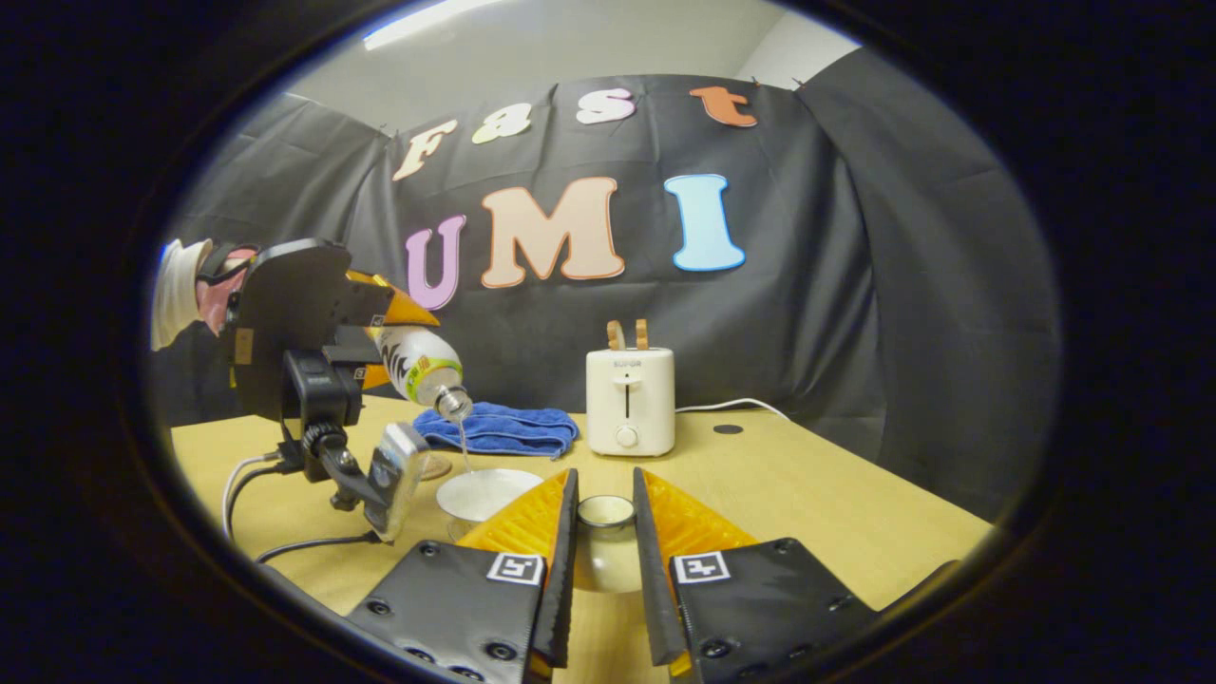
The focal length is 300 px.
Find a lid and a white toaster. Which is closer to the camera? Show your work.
Lid: at (605, 541), depth ≈ 10.2 cm
White toaster: at (630, 400), depth ≈ 42.5 cm
Comparison: 10.2 < 42.5
Closer: lid
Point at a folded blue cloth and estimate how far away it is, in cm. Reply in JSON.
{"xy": [499, 428], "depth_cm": 47.2}
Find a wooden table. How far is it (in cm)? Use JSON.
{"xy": [817, 513], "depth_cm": 20.4}
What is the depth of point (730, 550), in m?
0.06
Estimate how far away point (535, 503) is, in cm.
10.8
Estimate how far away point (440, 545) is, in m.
0.06
